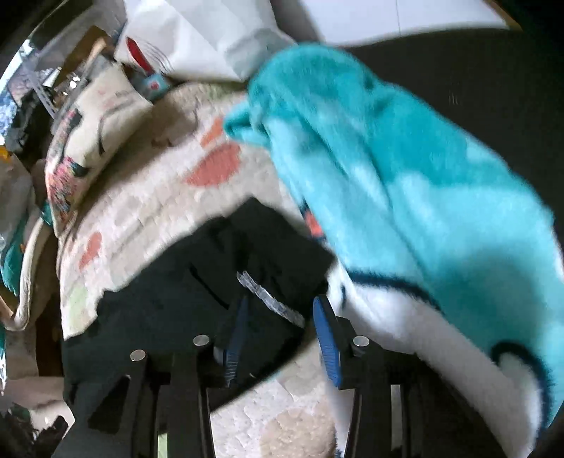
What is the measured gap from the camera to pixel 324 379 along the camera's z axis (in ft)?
0.524

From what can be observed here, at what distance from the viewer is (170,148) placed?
0.375m

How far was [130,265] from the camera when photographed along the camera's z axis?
0.914 feet

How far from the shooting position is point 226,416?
6.23 inches

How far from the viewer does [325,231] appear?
0.463 ft

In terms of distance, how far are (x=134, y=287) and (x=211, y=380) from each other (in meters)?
0.249

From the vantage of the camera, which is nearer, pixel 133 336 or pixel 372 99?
pixel 372 99

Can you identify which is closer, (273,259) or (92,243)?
(273,259)

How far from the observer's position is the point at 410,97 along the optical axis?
0.502 feet

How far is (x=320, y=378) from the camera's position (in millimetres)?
161

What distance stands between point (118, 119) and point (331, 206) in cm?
42.2

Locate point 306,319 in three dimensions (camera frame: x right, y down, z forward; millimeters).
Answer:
(25, 71, 189)

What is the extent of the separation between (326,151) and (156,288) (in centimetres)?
24.0

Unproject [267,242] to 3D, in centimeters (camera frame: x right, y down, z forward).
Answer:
(-1.2, 0.0, 22.3)

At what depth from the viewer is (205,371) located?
64 mm

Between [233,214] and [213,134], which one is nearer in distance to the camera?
[233,214]

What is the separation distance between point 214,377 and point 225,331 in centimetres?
2.3

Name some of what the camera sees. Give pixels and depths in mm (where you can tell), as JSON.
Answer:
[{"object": "cushion", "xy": [85, 151]}, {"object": "pants", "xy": [169, 299], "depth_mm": 220}, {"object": "clear plastic strip", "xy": [271, 299]}, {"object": "blanket", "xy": [169, 208], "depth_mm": 302}]
